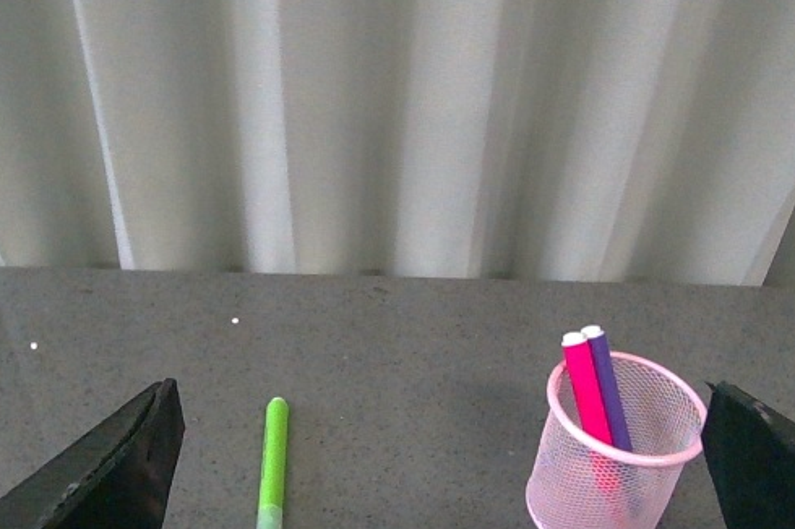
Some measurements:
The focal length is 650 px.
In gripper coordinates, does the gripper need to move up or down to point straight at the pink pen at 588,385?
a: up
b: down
b
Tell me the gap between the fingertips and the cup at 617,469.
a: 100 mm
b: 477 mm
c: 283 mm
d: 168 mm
c
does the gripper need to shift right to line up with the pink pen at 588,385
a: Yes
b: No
a
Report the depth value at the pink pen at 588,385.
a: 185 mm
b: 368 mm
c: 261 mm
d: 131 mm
b
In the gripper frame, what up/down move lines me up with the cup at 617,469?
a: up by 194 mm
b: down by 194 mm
b
